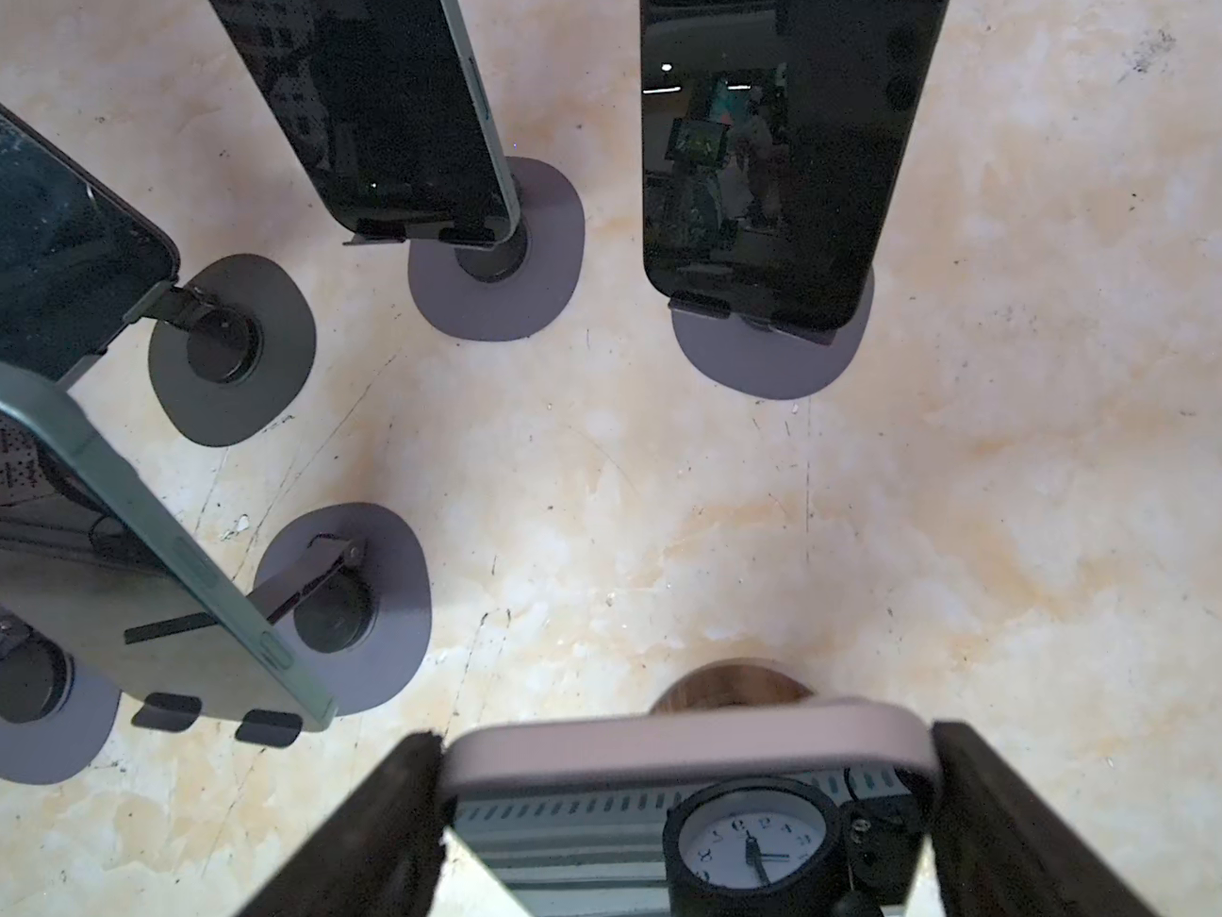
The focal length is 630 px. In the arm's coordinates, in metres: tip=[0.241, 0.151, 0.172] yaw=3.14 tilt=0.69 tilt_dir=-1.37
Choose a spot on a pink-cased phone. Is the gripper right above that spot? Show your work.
Pink-cased phone: at (584, 836)
Spot straight below the gripper: (679, 780)
Error right in the picture ≈ -0.014 m
Error up in the picture ≈ -0.007 m
Picture right, in the arm's axes = (cos(yaw), sin(yaw)) = (cos(3.14), sin(3.14)) = (-1.000, 0.002)
Picture up, in the arm's axes = (-sin(yaw), cos(yaw)) = (-0.002, -1.000)
Move = error right × picture right + error up × picture up = -0.014 × (-1.000, 0.002) + (-0.007) × (-0.002, -1.000) = (0.014, 0.007) m
Goal = tip + move = (0.241, 0.151) + (0.014, 0.007) = (0.255, 0.158) m
Distance to move = √(0.014² + 0.007²) = 0.016 m
Lined up (within 0.02 m)? 0.016 < 0.02, so yes
